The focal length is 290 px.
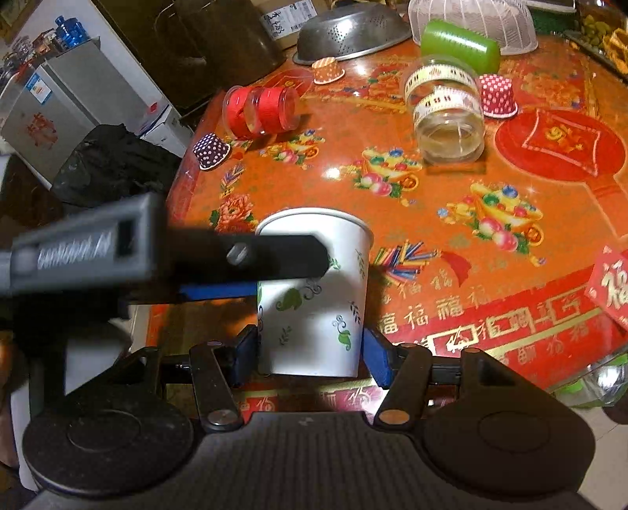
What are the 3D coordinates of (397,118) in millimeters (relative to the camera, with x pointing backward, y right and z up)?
(-268, 91, 149)

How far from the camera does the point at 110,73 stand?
1107 mm

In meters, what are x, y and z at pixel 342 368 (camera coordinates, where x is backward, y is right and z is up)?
(-0.115, 0.013, -0.044)

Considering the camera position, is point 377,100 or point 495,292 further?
point 377,100

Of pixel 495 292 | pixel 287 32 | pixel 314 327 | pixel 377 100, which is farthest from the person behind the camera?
pixel 287 32

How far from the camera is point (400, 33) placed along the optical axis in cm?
37.7

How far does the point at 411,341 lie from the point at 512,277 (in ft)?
0.253

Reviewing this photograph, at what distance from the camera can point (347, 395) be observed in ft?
0.525

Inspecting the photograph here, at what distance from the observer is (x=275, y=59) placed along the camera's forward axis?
487 millimetres

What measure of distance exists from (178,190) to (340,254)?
0.327 m

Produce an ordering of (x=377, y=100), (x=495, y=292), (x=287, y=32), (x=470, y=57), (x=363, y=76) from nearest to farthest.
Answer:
(x=495, y=292) < (x=470, y=57) < (x=377, y=100) < (x=363, y=76) < (x=287, y=32)

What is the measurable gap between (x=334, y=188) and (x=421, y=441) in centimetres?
22.3

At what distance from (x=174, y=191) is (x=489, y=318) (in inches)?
15.64

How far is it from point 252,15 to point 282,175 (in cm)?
42.0

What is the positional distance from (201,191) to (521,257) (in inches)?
13.29

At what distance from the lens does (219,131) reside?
1.370 feet

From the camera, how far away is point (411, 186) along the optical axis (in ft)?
0.712

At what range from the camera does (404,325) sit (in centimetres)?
16.7

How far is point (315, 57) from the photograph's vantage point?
42.8 centimetres

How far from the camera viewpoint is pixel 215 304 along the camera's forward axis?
0.772ft

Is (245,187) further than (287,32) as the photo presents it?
No

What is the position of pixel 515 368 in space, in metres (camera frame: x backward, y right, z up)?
(-0.126, 0.116, -0.060)

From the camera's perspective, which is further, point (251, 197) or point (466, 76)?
point (251, 197)
